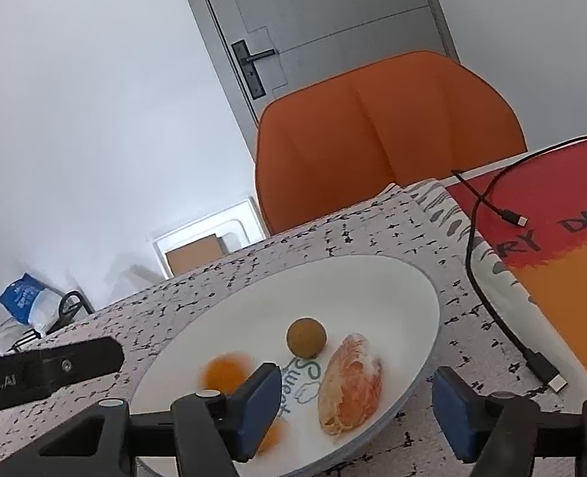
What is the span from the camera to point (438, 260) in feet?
1.131

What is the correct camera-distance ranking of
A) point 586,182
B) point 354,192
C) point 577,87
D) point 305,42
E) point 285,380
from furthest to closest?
point 305,42 > point 577,87 > point 354,192 > point 586,182 > point 285,380

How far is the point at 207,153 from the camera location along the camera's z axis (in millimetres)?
1739

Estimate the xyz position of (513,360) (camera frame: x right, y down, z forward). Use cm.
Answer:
(11.6, 6.4, 21.2)

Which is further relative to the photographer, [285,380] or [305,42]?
[305,42]

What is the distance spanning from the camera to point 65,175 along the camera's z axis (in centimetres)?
177.7

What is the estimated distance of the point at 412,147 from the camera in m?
0.781

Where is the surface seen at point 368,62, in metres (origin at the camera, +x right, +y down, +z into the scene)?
(0.269, -0.672, 1.598)

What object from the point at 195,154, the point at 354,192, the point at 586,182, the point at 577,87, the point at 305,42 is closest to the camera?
the point at 586,182

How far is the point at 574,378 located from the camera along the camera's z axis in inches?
6.90

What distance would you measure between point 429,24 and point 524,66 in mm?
572

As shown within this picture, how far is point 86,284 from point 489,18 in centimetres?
195.1

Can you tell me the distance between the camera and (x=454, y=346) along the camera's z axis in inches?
9.67

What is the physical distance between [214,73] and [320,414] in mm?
1616

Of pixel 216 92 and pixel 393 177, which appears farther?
pixel 216 92

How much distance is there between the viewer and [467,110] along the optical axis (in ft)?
2.388

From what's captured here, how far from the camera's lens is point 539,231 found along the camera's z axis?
33.1 cm

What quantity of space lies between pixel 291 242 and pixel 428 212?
0.162 m

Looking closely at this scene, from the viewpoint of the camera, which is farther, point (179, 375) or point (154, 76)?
point (154, 76)

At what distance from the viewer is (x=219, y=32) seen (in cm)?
156.9

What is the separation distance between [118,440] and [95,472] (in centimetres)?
1.4

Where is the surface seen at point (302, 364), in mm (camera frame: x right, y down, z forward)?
(5, 83, 291)

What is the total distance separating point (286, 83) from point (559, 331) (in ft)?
5.116
